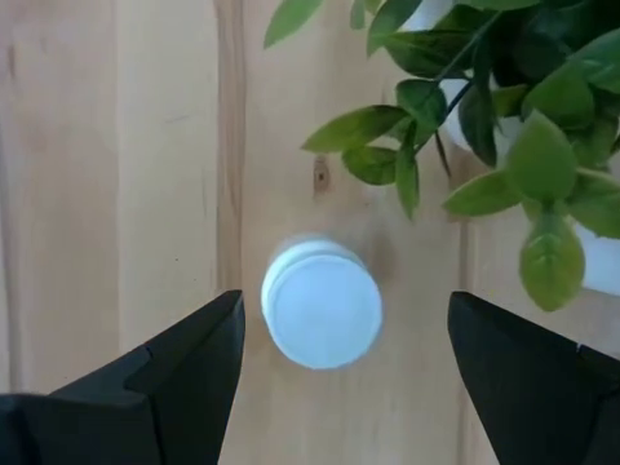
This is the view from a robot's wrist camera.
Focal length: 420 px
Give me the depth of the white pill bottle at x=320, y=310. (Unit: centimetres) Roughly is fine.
12 centimetres

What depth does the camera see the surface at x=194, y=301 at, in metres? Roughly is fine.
0.19 metres

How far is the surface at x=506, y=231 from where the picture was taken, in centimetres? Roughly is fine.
20 centimetres

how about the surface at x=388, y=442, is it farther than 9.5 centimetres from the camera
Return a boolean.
true

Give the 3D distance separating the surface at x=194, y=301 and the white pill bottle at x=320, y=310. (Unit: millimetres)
88 millimetres

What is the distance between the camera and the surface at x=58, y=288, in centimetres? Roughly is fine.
19 centimetres

